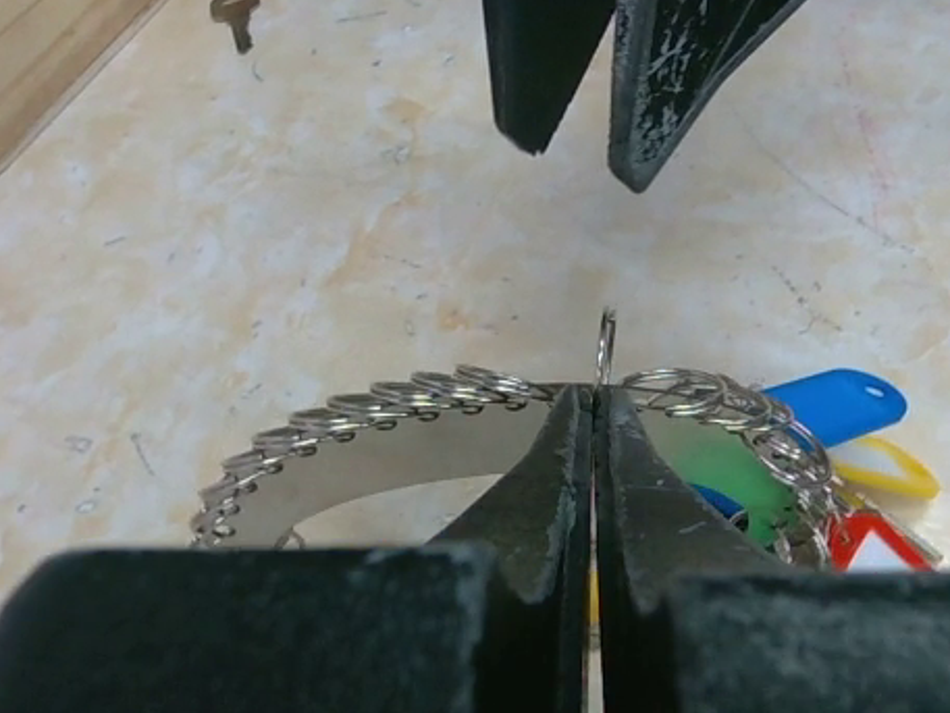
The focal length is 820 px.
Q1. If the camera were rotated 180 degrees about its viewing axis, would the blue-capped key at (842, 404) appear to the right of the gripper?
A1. No.

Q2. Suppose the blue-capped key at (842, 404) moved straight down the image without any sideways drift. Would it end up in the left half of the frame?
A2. No.

